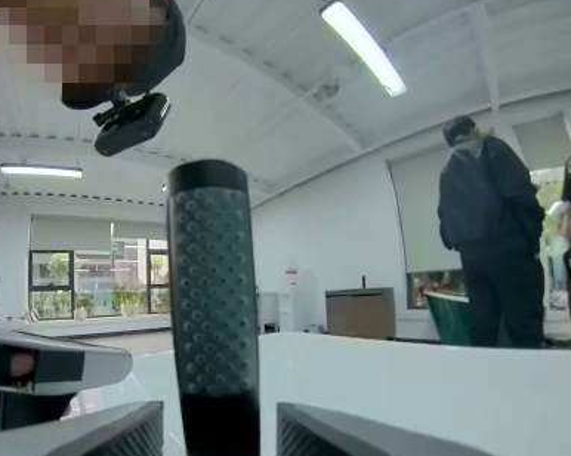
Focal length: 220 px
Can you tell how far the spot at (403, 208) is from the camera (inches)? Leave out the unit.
125.4
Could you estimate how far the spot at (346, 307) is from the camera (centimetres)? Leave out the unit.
273.1
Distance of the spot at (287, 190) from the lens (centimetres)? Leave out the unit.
442.7
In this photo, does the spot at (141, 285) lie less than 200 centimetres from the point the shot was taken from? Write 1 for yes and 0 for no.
0
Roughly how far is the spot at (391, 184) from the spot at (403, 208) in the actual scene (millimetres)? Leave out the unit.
367
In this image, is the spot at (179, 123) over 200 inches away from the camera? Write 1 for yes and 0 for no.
0
